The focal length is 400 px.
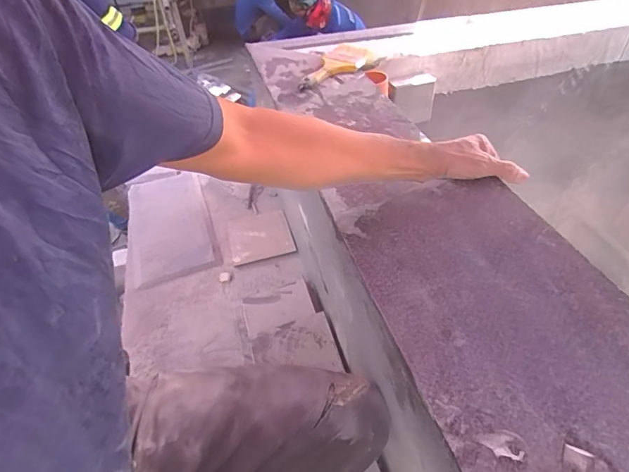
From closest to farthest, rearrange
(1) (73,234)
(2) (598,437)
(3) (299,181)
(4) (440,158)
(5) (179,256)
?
(1) (73,234)
(2) (598,437)
(3) (299,181)
(4) (440,158)
(5) (179,256)

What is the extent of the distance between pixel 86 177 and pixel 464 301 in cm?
35.5

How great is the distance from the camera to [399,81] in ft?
3.479

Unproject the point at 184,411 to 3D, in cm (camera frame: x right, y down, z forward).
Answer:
(-14.2, 19.4, 45.9)

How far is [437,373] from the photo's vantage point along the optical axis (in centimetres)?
37.8

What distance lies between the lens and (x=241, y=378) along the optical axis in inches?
19.97

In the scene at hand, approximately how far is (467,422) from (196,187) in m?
1.243

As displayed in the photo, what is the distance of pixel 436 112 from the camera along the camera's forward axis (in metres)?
1.247

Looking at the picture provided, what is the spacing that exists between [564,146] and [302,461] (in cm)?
138.2

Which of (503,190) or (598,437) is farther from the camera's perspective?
(503,190)

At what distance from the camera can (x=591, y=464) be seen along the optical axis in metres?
0.298

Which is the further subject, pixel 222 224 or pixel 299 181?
pixel 222 224

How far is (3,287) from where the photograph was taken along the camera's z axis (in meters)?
0.225

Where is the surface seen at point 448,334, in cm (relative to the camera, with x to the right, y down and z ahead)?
(13.6, 10.0, 40.0)

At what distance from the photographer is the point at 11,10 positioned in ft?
0.707

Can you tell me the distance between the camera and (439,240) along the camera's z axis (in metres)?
0.481

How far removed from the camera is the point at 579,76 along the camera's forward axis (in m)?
1.276

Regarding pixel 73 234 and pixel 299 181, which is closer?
pixel 73 234

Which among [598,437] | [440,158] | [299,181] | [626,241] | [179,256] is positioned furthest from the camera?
[626,241]

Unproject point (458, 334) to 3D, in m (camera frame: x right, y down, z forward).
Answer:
(0.146, 0.099, 0.397)

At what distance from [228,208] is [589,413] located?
113.9cm

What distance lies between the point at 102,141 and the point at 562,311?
1.386 feet

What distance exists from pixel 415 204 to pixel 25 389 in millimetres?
444
